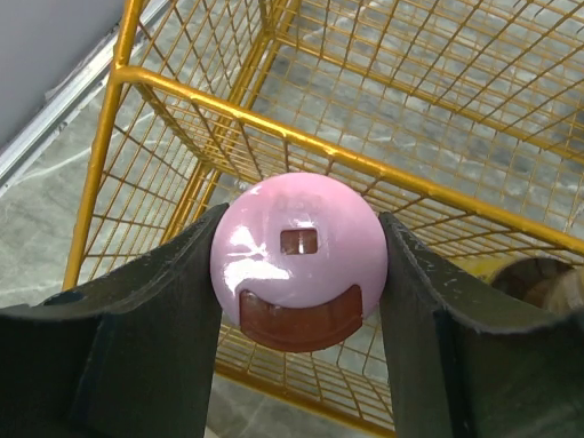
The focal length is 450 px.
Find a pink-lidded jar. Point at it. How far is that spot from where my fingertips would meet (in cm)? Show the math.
Where the fingertips would meet: pixel (306, 219), depth ≈ 14.9 cm
Pink-lidded jar: pixel (298, 248), depth ≈ 11.7 cm
Forward = object depth - fingertip depth = 11.7 - 14.9 = -3.2 cm
Right of the fingertips ≈ -0.1 cm
Down from the fingertips ≈ 0.4 cm
Straight-line distance = √(forward² + right² + down²) = √((-3.2)² + (-0.1)² + 0.4²) = 3.2 cm
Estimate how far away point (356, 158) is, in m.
0.111
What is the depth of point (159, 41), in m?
0.278
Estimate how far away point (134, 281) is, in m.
0.086
